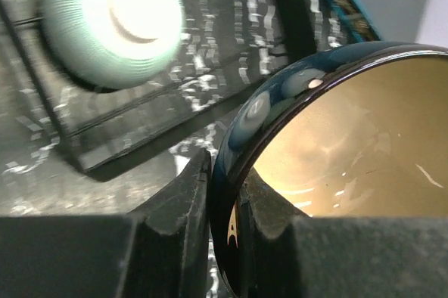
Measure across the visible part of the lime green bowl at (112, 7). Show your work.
Actual size ≈ 10.5 cm
Edges: (43, 19), (184, 19)
Size in pixels = 184 - 43 = 141 px
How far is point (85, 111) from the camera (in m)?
0.286
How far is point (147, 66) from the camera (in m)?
0.256
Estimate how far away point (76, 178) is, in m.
0.281
